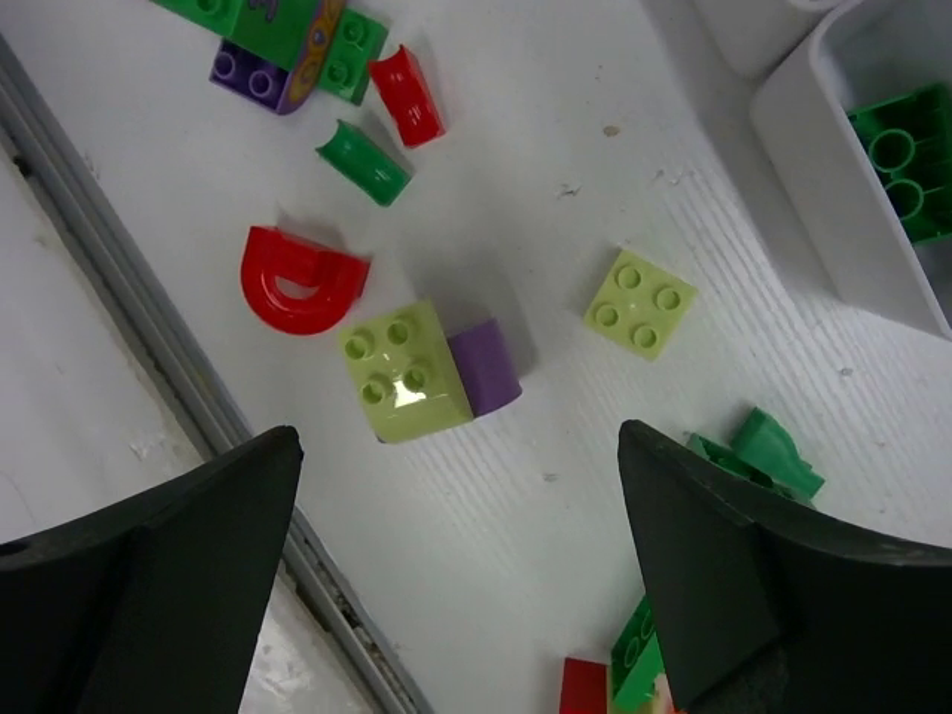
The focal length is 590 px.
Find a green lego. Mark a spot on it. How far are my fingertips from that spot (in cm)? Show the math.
Where the fingertips would meet: pixel (458, 437), depth ≈ 14.9 cm
Green lego: pixel (397, 356), depth ≈ 19.7 cm
Ahead = object depth − fingertip depth = 19.7 − 14.9 = 4.8 cm
Right of the fingertips ≈ -2.2 cm
Down from the fingertips ≈ -2.1 cm
Total distance = √(ahead² + right² + down²) = √(4.8² + (-2.2)² + (-2.1)²) = 5.7 cm
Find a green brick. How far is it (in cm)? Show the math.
Position in the image: (362, 36)
Opposite edges: (331, 48), (367, 62)
Span in the image = √((367 − 331)² + (62 − 48)²) = 39 px
True span ≈ 1.5 cm
Distance = focal length × true span / span in the image = 590 × 1.5 / 39 = 22.7 cm
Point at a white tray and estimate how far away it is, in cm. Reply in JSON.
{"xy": [878, 51], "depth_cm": 19.5}
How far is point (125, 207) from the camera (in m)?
0.271
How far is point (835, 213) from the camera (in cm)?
18.2
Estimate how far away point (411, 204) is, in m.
0.245
